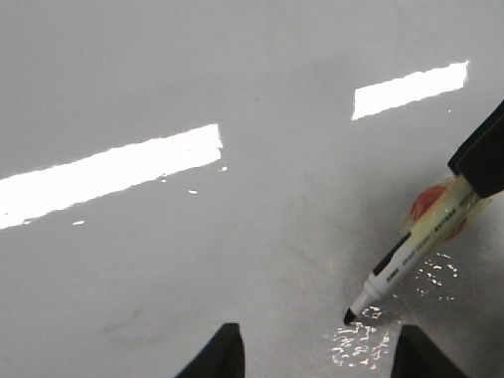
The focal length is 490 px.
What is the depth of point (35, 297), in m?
0.197
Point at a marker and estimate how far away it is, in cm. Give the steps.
Position in the image: (447, 213)
Edge pixels: (347, 324), (470, 186)
Span in the image = √((470 − 347)² + (324 − 186)²) = 185 px
True span ≈ 9.6 cm
Distance = focal length × true span ÷ span in the image = 490 × 9.6 ÷ 185 = 25.4 cm
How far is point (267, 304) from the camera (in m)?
0.244
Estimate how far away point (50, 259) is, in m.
0.205
